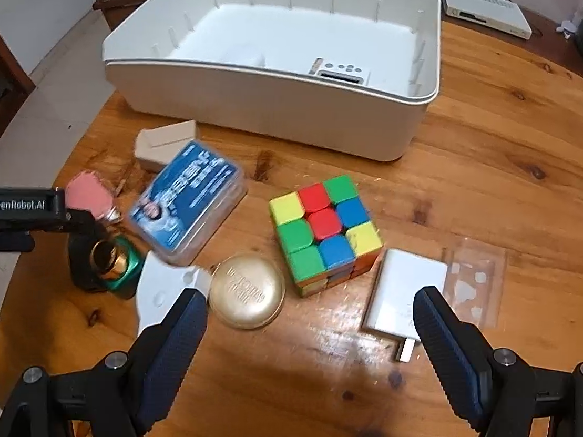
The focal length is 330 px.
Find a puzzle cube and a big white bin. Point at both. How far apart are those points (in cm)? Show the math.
Puzzle cube: pixel (328, 236), depth ≈ 18.0 cm
Big white bin: pixel (226, 46), depth ≈ 34.1 cm
Difference in the image plane ≈ 23.2 cm
Depth difference = 34.1 − 18.0 = 16.1 cm
Total distance = √(difference in the image plane² + depth difference²) = √(23.2² + 16.1²) = 28.2 cm
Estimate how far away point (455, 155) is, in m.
0.265
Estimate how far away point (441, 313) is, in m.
0.093
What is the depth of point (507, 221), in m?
0.236
